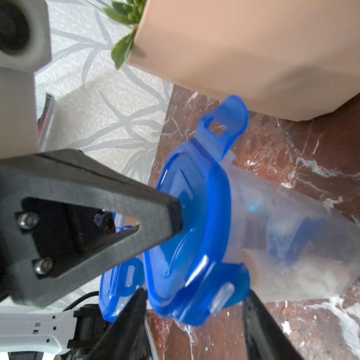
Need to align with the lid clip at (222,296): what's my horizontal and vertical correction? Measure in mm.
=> 11 mm to the right, 15 mm up
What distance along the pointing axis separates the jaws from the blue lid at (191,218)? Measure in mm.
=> 14 mm
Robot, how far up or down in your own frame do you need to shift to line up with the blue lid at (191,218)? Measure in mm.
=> 32 mm up
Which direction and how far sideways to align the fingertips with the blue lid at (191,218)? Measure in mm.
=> 1 mm to the left
